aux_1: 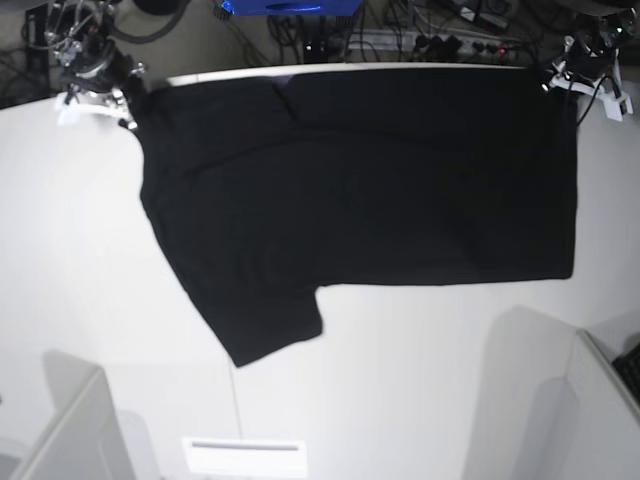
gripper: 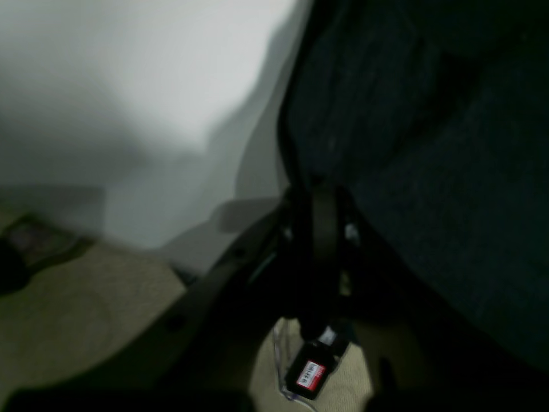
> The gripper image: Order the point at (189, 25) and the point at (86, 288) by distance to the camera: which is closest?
the point at (189, 25)
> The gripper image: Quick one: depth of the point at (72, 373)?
32.8 inches
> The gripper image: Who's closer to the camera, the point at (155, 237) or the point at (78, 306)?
the point at (155, 237)
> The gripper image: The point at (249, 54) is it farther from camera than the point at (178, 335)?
yes
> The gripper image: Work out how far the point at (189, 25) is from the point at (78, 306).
35.3 inches
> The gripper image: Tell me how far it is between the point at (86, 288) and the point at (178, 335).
35.4 inches
